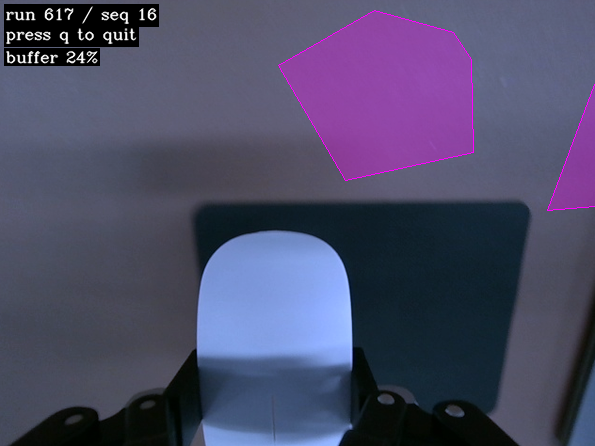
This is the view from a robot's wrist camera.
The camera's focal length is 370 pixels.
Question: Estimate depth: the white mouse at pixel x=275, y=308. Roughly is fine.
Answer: Somewhere near 14 cm.

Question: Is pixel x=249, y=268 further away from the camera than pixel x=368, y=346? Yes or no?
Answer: No.

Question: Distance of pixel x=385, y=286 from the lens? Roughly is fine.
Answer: The depth is 23 cm.

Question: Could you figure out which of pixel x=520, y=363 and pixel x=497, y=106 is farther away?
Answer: Looks like pixel x=520, y=363.

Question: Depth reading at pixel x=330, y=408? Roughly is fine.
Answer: That's 14 cm.

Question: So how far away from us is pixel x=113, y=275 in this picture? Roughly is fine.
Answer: Pixel x=113, y=275 sits about 24 cm away.

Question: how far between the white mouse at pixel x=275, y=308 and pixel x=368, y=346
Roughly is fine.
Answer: I'd say 13 cm.

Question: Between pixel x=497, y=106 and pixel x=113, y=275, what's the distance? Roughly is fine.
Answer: Roughly 25 cm in a straight line.

